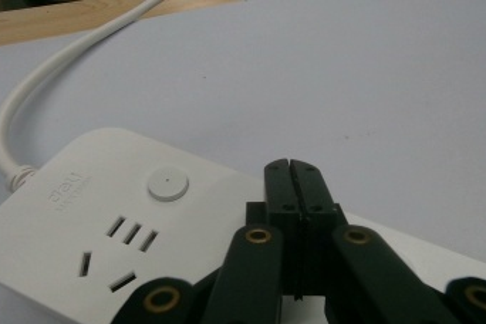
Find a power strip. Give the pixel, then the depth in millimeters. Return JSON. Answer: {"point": [100, 219], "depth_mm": 103}
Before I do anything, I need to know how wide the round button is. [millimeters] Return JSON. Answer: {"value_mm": 14}
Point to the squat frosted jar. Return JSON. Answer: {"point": null}
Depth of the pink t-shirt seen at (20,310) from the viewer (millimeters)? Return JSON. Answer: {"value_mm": null}
